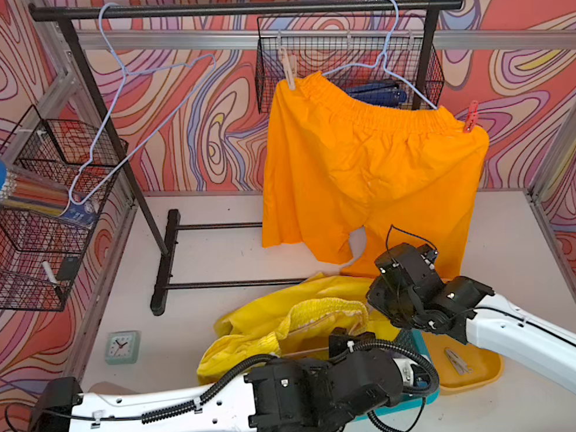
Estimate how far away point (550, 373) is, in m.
0.49
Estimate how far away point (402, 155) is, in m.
0.75
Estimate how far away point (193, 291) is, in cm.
103.6
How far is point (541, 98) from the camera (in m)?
1.05
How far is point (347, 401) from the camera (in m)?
0.47
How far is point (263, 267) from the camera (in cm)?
107.7
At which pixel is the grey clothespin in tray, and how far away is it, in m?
(461, 366), 0.874 m
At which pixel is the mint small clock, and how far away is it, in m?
(125, 346), 0.909 m
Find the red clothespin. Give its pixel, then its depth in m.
(475, 111), 1.051 m
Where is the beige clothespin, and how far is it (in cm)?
(291, 65), 76.6 cm
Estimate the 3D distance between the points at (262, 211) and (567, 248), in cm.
80.8
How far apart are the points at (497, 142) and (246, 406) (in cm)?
98.3
